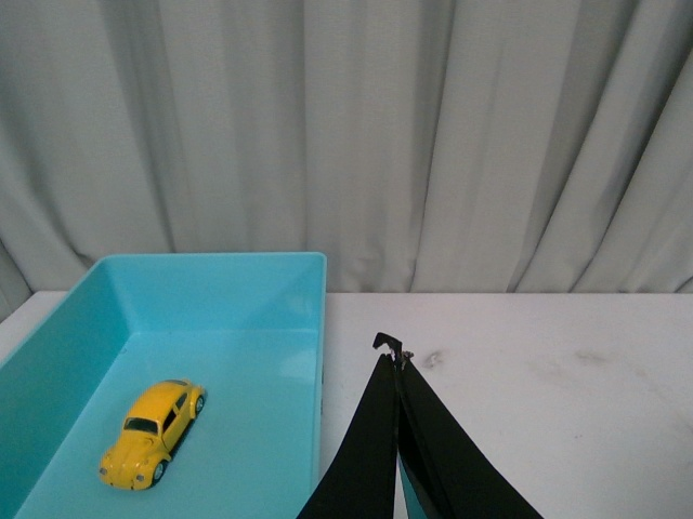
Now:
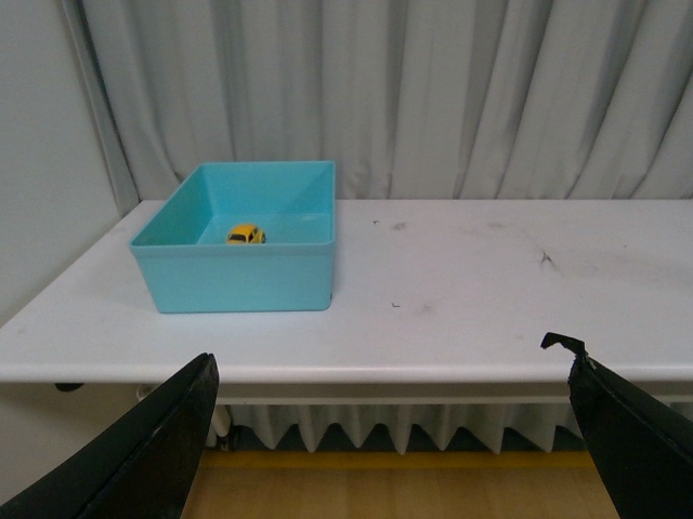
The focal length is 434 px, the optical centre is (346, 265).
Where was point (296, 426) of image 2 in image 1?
hidden
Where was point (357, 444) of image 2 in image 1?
hidden
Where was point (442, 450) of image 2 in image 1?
hidden
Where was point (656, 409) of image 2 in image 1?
on the gripper
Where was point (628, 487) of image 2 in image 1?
on the gripper
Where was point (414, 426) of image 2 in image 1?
hidden
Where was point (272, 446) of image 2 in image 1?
hidden
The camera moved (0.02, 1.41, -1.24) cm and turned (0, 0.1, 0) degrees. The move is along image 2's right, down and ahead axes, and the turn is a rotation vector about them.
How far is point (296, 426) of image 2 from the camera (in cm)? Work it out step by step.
Match in image 1: hidden, so can't triangulate
Depth ≈ 97.3 cm
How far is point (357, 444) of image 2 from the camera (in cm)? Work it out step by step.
Match in image 1: hidden, so can't triangulate
Depth ≈ 95.8 cm
